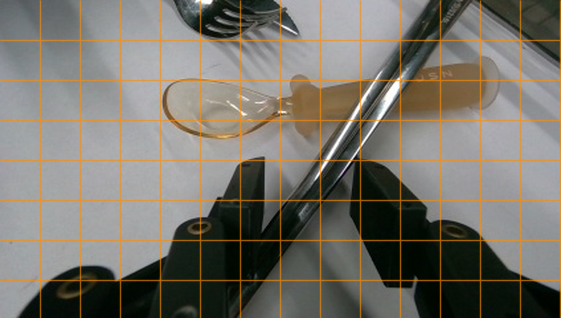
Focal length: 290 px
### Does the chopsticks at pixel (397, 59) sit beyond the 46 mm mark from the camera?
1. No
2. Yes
2

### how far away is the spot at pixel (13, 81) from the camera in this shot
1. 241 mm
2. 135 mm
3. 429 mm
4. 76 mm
2

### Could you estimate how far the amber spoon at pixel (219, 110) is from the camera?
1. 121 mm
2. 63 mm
1

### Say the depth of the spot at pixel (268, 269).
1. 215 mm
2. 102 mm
2

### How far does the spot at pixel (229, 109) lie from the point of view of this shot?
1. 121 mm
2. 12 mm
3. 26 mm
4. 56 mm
1

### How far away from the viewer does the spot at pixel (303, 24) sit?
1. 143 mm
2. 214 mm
1

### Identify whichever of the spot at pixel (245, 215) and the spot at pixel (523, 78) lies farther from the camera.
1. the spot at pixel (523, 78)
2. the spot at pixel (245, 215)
1

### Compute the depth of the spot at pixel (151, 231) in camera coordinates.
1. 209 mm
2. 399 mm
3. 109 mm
3

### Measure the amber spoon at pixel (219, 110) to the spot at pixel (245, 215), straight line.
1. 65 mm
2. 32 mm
1

